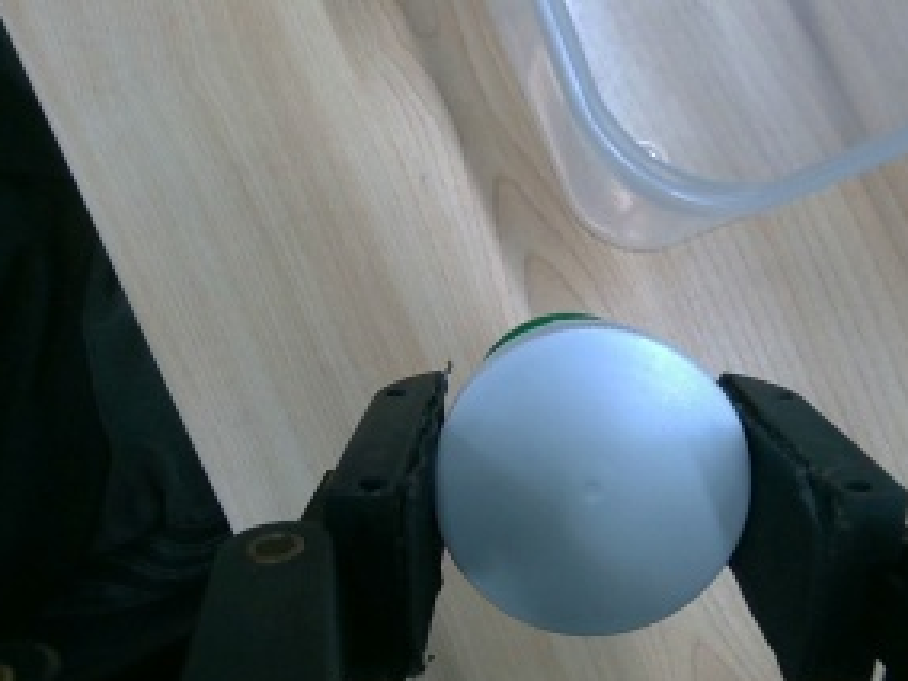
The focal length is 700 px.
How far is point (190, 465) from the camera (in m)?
0.32
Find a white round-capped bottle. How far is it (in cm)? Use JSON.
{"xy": [586, 477], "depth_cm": 8.4}
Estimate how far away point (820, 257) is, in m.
0.24
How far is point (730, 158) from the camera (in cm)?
23.6
